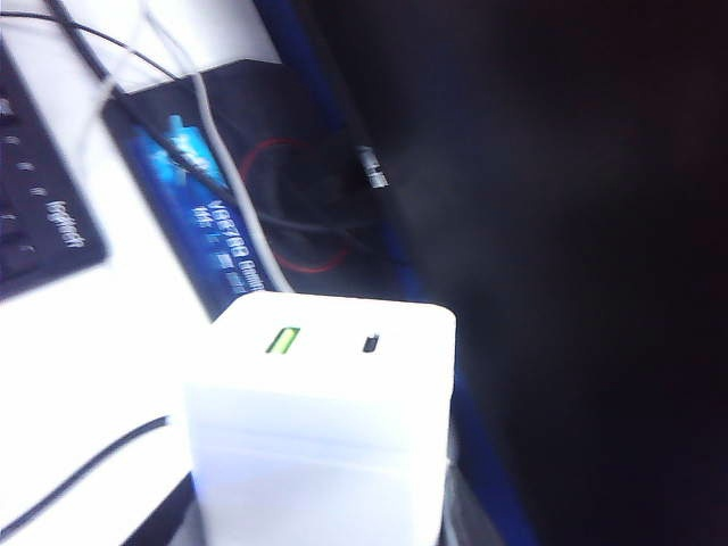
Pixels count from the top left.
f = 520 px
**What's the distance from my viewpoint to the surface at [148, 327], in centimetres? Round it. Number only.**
35

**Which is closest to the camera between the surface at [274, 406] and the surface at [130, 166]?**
surface at [274, 406]

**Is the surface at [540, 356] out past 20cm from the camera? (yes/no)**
yes

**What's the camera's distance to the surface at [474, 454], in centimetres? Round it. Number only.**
54

